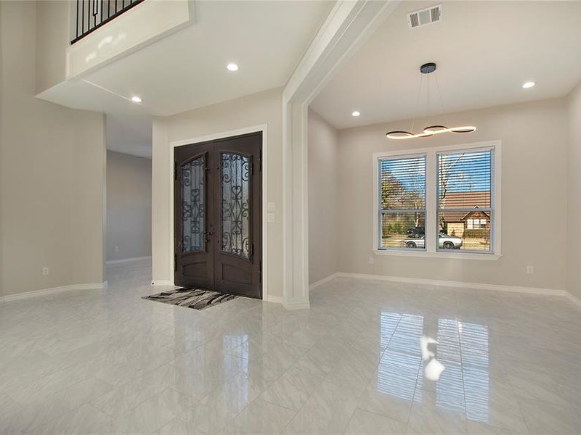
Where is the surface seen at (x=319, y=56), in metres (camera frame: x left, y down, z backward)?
(-0.29, -1.59, -2.80)

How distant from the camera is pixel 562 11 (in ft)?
8.42

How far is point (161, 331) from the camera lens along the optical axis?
9.87 ft

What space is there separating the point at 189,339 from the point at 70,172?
3850 mm

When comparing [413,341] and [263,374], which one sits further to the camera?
[413,341]

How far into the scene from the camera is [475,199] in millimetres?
4941

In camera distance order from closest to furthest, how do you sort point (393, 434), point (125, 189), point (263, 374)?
point (393, 434) < point (263, 374) < point (125, 189)

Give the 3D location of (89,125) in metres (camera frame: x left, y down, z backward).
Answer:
(3.42, -1.58, -4.89)

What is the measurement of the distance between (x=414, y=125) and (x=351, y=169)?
1391 mm

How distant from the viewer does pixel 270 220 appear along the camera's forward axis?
408 centimetres

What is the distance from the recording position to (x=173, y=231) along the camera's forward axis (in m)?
4.99

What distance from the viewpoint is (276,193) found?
159 inches

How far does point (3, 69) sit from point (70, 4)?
132 cm

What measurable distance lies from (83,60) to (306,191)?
10.9 ft

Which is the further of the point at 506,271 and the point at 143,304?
the point at 506,271

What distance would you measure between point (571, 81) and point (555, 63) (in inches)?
30.3

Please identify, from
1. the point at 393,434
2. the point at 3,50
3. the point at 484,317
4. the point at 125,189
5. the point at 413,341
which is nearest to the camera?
the point at 393,434

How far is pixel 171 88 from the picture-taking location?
401 centimetres

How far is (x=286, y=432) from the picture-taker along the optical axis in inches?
62.4

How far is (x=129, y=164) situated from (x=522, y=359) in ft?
29.6

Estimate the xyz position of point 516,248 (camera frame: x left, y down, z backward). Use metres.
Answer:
(-3.69, 0.50, -4.60)

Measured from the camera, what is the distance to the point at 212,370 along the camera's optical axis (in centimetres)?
224
